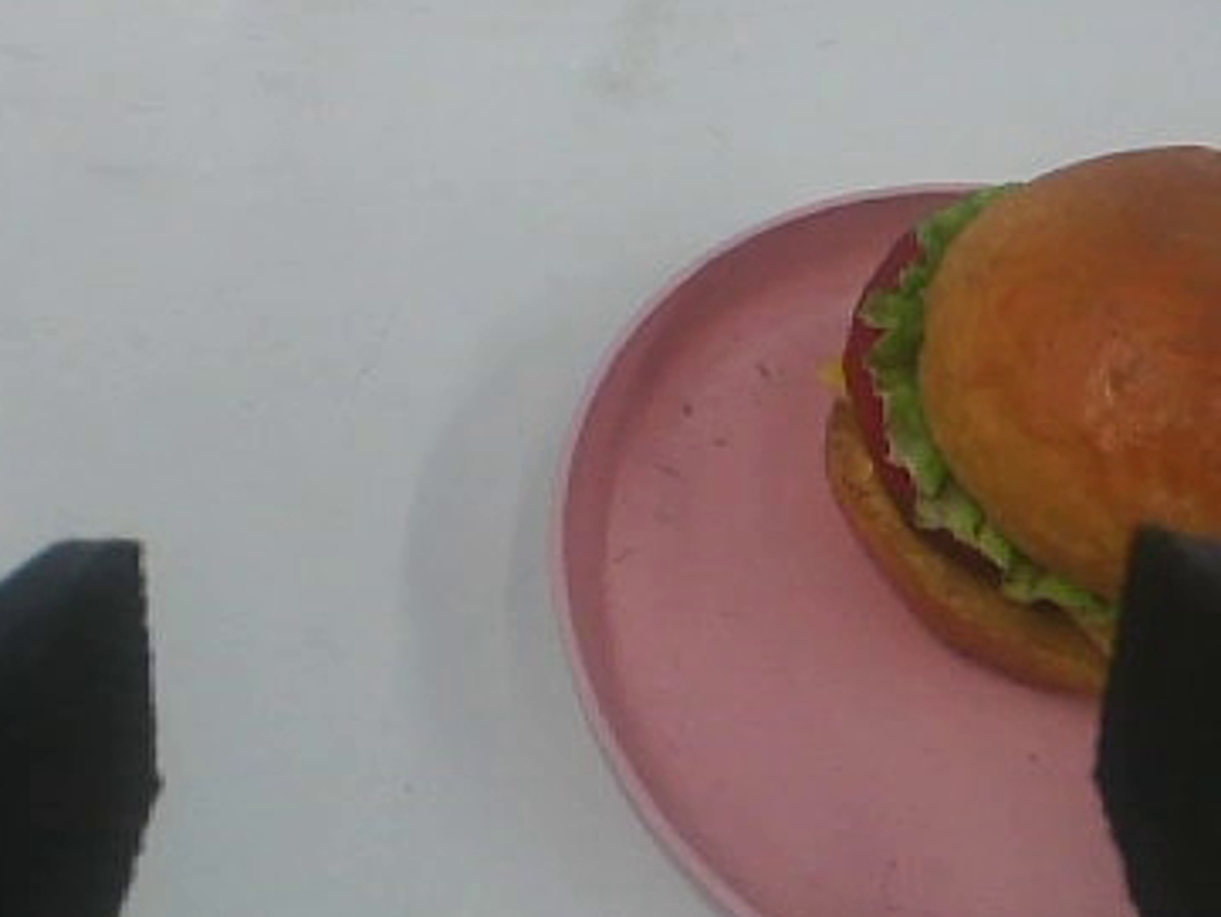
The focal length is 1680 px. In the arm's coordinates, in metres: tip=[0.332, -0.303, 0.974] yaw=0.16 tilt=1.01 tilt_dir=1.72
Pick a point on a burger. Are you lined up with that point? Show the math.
Burger: at (1138, 390)
Going straight down, the gripper lands: below the image
Offset right in the image ~ 0.103 m
Offset up in the image ~ 0.116 m
Image right, in the arm's axes = (cos(yaw), sin(yaw)) = (cos(0.16), sin(0.16)) = (0.987, 0.159)
Image up, in the arm's axes = (-sin(yaw), cos(yaw)) = (-0.159, 0.987)
Move = offset right * image right + offset up * image up = 0.103 * (0.987, 0.159) + 0.116 * (-0.159, 0.987) = (0.083, 0.131) m
Goal = tip + move = (0.332, -0.303) + (0.083, 0.131) = (0.415, -0.172) m
Length of the move = sqrt(0.083**2 + 0.131**2) = 0.155 m
Lined up (within 0.02 m)? 0.155 >= 0.02, so no
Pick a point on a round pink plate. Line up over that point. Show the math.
Round pink plate: at (708, 627)
Going straight down, the gripper lands: below the image
Offset right in the image ~ 0.028 m
Offset up in the image ~ 0.107 m
Image right, in the arm's axes = (cos(yaw), sin(yaw)) = (cos(0.16), sin(0.16)) = (0.987, 0.159)
Image up, in the arm's axes = (-sin(yaw), cos(yaw)) = (-0.159, 0.987)
Move = offset right * image right + offset up * image up = 0.028 * (0.987, 0.159) + 0.107 * (-0.159, 0.987) = (0.011, 0.110) m
Goal = tip + move = (0.332, -0.303) + (0.011, 0.110) = (0.343, -0.193) m
Length of the move = sqrt(0.011**2 + 0.110**2) = 0.111 m
Already lined up (within 0.02 m)? 0.111 >= 0.02, so no
